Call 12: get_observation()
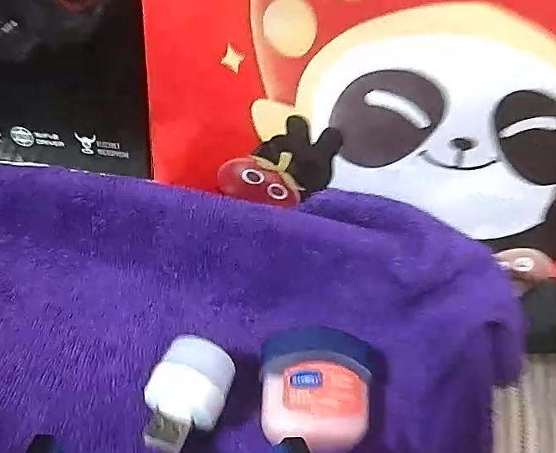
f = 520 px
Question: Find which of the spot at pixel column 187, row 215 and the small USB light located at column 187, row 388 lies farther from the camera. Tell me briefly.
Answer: The spot at pixel column 187, row 215 lies farther out.

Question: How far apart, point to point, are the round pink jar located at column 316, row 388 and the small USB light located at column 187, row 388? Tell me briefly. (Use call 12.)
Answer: They're about 3.9 cm apart.

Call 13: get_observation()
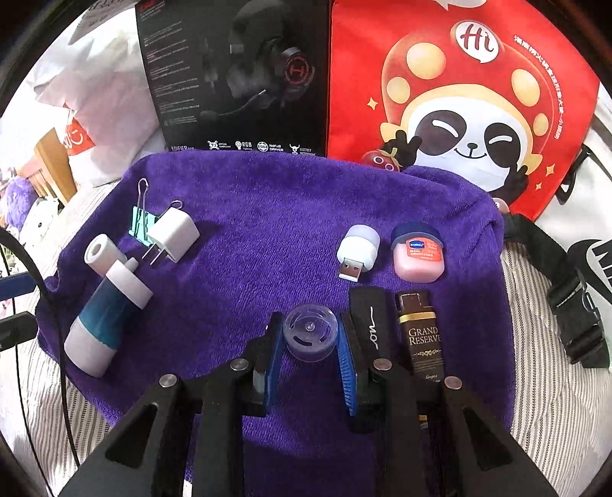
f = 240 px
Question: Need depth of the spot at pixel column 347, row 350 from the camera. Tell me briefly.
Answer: Roughly 8.9 cm from the viewpoint.

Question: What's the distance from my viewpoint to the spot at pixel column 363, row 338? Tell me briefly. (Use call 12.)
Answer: 17.9 cm or so.

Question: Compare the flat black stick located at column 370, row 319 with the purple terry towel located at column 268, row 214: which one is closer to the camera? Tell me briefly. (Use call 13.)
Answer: Should be the flat black stick.

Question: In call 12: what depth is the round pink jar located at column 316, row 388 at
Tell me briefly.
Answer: Maybe 14.9 cm.

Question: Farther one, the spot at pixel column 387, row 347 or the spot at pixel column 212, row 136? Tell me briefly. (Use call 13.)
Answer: The spot at pixel column 212, row 136, it's more distant.

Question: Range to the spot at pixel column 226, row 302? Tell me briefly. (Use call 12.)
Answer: Approximately 18.3 cm.

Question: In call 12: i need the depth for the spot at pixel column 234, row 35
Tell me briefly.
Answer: That's 16.3 cm.

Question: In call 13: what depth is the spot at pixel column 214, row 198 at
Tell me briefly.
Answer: 18.7 cm.

